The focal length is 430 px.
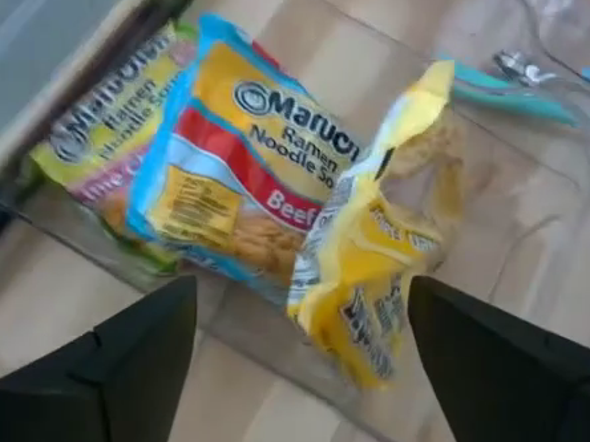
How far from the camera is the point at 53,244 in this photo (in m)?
0.25

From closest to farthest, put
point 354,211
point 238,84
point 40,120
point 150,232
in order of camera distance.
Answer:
point 354,211
point 150,232
point 238,84
point 40,120

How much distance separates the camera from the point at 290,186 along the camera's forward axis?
8.38 inches

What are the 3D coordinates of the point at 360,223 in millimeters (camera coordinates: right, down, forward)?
(24, 1, 158)

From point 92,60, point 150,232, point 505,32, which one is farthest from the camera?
point 505,32

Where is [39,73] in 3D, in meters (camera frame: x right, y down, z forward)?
(-0.166, -0.096, 0.267)

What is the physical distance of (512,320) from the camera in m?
0.08

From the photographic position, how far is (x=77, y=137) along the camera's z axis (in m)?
0.22

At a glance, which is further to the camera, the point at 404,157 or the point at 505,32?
the point at 505,32

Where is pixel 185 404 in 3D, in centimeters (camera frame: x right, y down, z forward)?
(-6.3, 10.4, 24.2)

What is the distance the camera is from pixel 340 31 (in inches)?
12.43

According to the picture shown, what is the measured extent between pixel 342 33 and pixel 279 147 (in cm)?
14.8

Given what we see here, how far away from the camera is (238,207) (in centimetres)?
19.9

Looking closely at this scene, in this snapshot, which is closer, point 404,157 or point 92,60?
point 404,157

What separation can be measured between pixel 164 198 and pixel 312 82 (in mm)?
159

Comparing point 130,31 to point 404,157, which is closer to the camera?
point 404,157

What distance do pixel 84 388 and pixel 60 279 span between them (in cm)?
22.1

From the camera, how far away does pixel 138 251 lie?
0.744 ft

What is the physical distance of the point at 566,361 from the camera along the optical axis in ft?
0.22

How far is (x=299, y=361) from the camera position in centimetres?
25.7

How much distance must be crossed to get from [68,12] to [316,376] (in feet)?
0.94

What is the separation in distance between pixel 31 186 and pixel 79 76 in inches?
2.91

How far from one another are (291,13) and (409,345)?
24.3 cm
